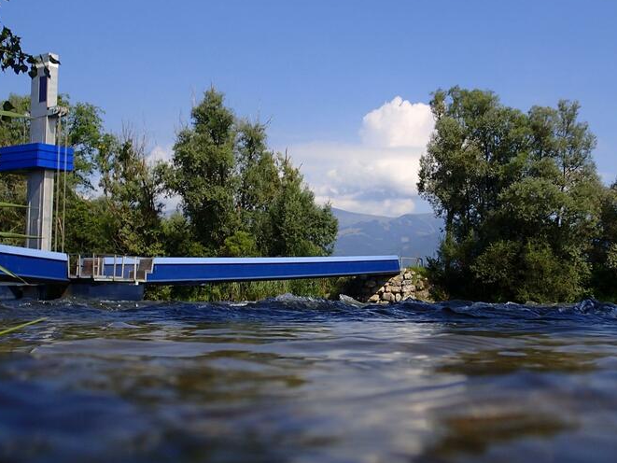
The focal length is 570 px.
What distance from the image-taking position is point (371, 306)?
1095 centimetres

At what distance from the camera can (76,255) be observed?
738 inches

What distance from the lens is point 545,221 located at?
88.1 feet

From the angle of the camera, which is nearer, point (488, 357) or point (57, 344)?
point (488, 357)

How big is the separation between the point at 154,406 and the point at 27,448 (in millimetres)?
469

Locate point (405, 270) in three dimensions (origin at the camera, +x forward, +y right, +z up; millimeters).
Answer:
(30097, 5195, -2071)

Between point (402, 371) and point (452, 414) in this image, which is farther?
point (402, 371)

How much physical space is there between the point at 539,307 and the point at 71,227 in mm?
26367

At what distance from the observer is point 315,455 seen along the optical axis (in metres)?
1.38

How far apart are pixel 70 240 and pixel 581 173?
27.0 m

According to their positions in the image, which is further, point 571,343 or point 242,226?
point 242,226

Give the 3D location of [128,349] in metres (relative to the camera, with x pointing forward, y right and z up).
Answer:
(3.73, -1.13, -0.75)

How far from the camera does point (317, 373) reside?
2.60m

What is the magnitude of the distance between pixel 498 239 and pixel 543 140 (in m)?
6.32

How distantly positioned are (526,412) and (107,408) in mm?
1366

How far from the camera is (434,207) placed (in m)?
31.3

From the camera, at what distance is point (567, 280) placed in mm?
25636

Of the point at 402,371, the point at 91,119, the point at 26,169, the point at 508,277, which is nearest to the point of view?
the point at 402,371

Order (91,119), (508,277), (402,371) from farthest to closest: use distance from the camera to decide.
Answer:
(91,119), (508,277), (402,371)

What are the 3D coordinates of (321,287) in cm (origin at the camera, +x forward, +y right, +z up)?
(2819, 68, -279)

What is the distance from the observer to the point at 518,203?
87.7ft

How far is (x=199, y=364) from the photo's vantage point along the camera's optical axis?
9.73 ft

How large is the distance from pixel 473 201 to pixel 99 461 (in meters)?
31.2
